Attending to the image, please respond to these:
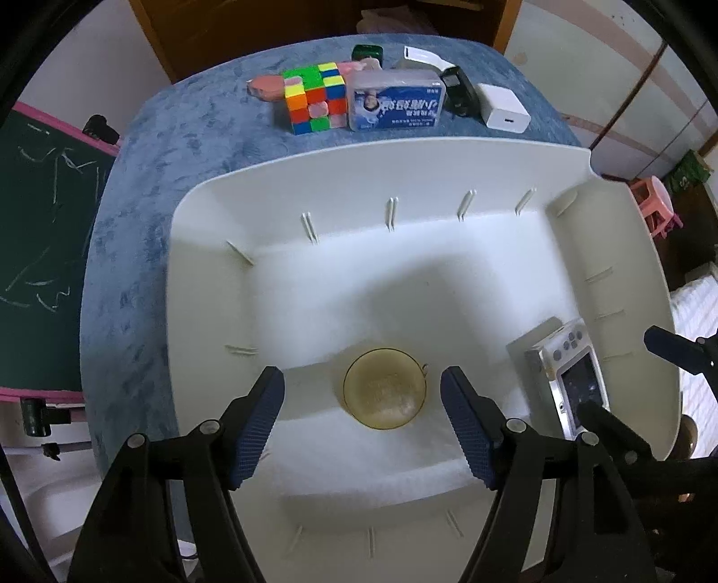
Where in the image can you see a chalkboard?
(41, 215)

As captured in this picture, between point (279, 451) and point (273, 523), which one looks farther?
point (279, 451)

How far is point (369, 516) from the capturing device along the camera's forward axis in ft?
0.503

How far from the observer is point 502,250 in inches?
7.83

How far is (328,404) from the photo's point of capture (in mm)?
174

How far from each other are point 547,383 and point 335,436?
0.497ft

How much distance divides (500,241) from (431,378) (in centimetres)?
12.3

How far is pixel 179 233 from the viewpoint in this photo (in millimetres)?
118

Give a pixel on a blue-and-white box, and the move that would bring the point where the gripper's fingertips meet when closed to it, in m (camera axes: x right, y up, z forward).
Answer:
(397, 106), offset (0.034, 0.209, 0.072)

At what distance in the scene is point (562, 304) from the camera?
0.188 m

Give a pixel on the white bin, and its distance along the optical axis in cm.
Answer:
(314, 180), 14.1 cm

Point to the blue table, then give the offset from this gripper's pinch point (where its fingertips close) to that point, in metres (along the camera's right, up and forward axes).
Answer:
(189, 135), offset (-0.208, 0.236, 0.113)

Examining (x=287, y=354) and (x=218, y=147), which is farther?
(x=218, y=147)

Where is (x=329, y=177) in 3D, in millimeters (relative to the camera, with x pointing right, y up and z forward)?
(-17, 67, 141)

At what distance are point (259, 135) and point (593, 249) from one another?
340mm

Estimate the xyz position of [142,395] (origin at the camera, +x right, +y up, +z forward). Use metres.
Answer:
(-0.190, -0.083, 0.175)

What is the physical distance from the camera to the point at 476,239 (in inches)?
7.92

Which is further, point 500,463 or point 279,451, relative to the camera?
point 279,451

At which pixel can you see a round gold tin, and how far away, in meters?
(385,388), 0.163 meters

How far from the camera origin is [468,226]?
203mm

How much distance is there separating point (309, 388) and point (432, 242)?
0.138 m

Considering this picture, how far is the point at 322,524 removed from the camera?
151mm

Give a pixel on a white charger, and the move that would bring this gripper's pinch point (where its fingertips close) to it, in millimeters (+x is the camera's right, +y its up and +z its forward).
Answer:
[503, 109], offset (150, 235, 79)
